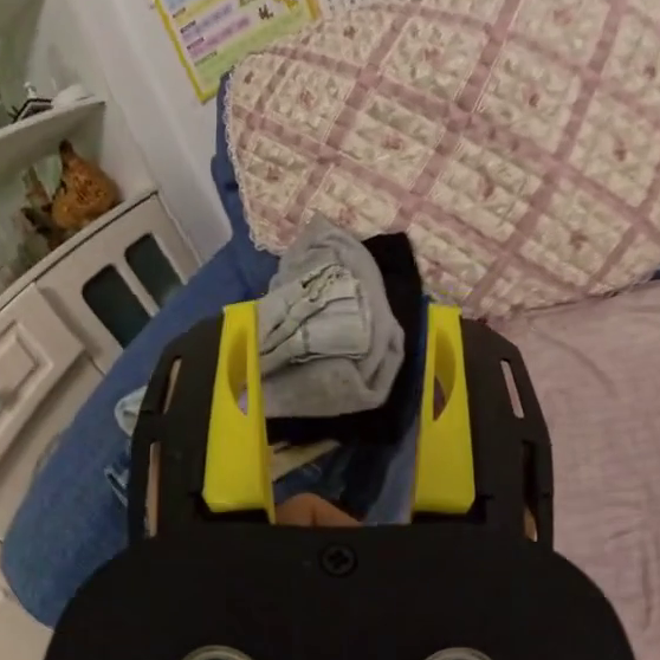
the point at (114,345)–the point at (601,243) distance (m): 2.937
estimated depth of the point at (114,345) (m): 2.145
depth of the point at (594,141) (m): 0.881
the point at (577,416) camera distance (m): 0.986
